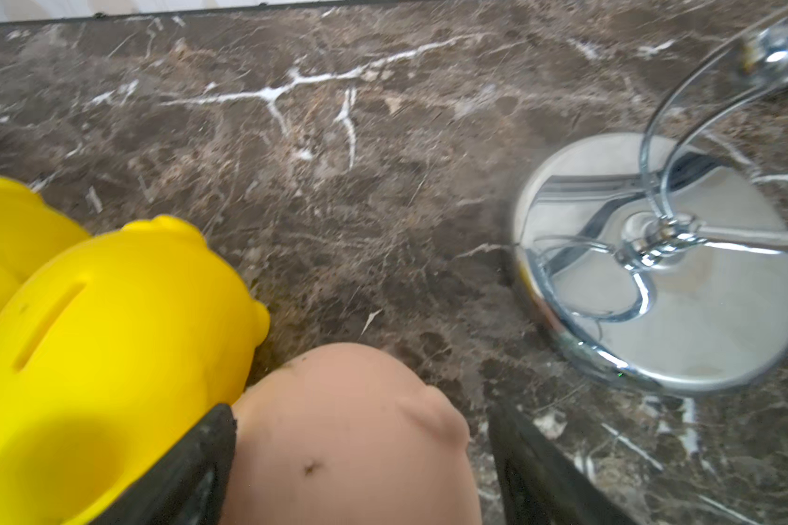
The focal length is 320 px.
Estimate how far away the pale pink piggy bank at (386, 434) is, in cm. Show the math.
True size ≈ 7.0 cm
Edges: (237, 434), (468, 434)
Apparent size = 468 - 237 = 231 px
Depth = focal length · true size / apparent size = 320 · 7.0 / 231 = 9.7 cm
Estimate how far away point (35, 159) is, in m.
0.27
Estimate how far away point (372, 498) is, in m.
0.08
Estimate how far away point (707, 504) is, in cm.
15.3
